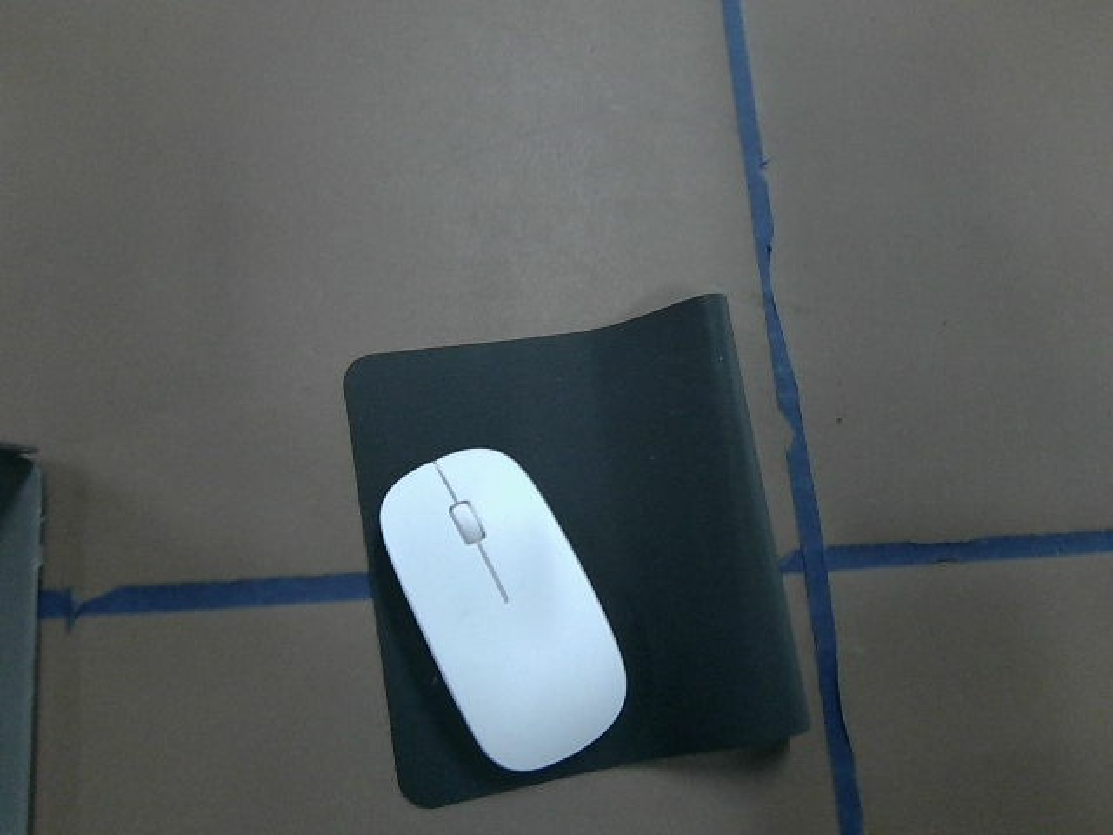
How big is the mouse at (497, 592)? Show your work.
Physical size: about 11.1 cm
Edges: (432, 462), (576, 751)
Size in the image = sqrt((576 - 432)^2 + (751 - 462)^2) = 323 px
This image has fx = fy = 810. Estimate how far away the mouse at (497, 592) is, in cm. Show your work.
Distance from the camera = focal length * physical size / size in the image = 810 * 11.1 / 323 = 27.8 cm
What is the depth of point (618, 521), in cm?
30.4
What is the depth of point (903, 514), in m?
0.333
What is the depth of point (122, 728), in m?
0.263
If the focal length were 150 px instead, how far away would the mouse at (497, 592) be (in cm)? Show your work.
Distance from the camera = focal length * physical size / size in the image = 150 * 11.1 / 323 = 5.2 cm
